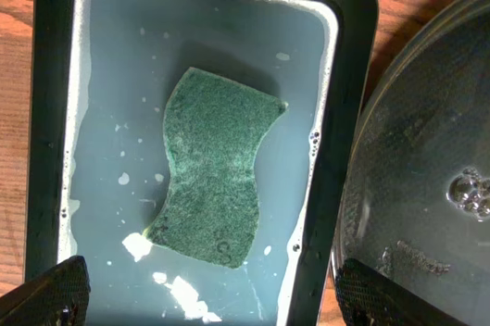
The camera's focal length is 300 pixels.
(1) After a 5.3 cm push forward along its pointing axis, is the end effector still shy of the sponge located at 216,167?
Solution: yes
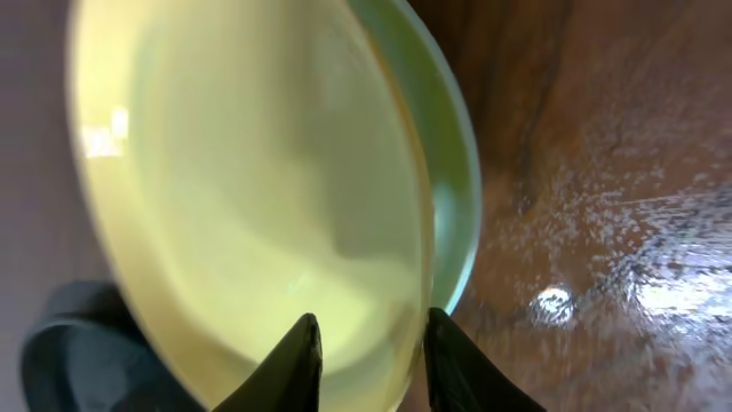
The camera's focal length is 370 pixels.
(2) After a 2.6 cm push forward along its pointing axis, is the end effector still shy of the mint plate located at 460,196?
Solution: yes
